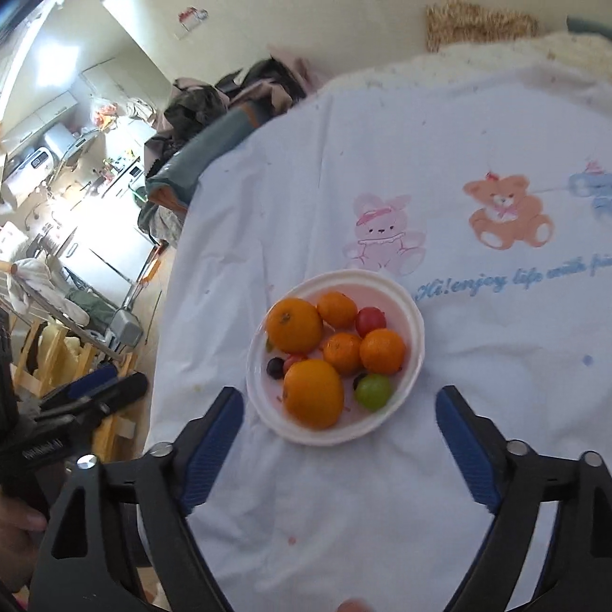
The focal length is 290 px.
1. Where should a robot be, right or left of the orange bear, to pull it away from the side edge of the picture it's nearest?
left
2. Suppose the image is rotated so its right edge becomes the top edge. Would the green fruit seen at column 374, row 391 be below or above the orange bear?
below
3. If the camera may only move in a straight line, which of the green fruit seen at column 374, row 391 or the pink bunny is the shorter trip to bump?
the green fruit
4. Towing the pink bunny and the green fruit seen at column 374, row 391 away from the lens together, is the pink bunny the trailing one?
no
